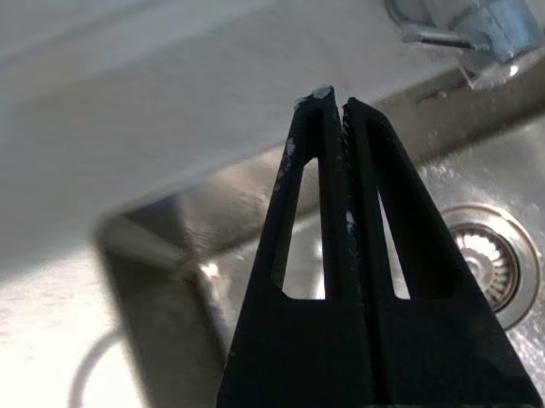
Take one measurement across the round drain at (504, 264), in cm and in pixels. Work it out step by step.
Real size ≈ 10.4 cm
Opposite edges: (474, 205), (528, 309)
Size in the image = sqrt((528 - 474)^2 + (309 - 205)^2) = 117 px
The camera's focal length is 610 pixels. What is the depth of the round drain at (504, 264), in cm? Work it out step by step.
Distance = focal length * real size / size in the image = 610 * 10.4 / 117 = 54.2 cm
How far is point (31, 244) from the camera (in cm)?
37.2
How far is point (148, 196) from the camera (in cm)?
37.8
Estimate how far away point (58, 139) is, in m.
0.389
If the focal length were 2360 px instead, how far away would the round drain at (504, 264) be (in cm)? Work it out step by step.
Distance = focal length * real size / size in the image = 2360 * 10.4 / 117 = 209.8 cm
